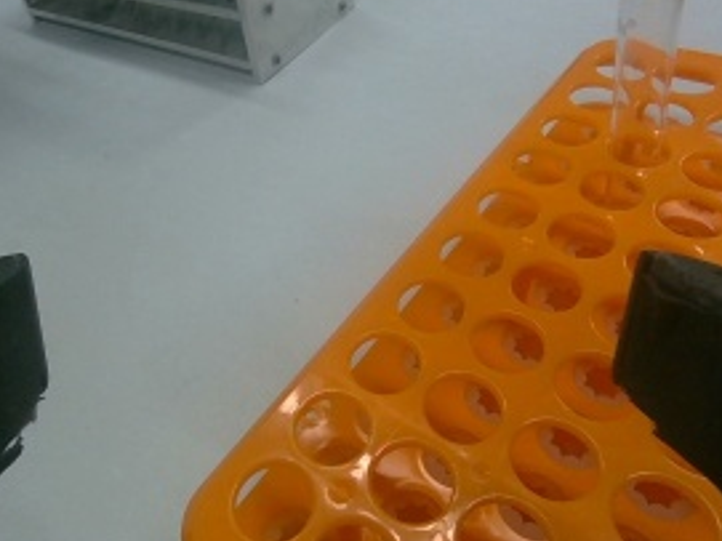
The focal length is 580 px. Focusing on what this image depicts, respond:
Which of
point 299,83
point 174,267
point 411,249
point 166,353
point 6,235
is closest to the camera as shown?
point 411,249

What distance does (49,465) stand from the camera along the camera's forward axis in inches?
7.43

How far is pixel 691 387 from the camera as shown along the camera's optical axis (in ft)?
0.259

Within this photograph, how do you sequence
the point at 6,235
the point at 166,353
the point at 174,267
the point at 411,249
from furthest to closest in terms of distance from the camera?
1. the point at 6,235
2. the point at 174,267
3. the point at 166,353
4. the point at 411,249

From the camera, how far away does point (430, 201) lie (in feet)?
0.857

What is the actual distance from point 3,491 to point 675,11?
0.818 ft

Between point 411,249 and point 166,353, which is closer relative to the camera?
point 411,249

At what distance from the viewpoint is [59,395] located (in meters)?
0.207

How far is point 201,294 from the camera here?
9.27 inches

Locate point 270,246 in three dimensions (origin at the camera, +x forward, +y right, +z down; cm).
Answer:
(25.0, -4.0, -1.0)

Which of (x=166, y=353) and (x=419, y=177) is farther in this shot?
(x=419, y=177)

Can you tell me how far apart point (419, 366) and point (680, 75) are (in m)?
0.157

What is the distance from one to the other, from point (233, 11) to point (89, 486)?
251mm

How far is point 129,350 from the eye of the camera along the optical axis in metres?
0.219

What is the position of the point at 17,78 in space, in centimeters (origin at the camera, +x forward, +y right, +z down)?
(37.3, -23.7, -13.3)

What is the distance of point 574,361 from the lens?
149 millimetres

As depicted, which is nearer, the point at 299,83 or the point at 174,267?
the point at 174,267

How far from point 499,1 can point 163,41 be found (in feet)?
0.702

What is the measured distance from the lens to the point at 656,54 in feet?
0.568

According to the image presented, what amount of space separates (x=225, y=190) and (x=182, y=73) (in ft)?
0.408

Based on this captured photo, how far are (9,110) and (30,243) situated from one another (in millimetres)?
139

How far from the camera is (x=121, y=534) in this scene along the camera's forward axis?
173 millimetres

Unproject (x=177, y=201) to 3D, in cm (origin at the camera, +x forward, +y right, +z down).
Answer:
(27.6, -9.0, -3.4)
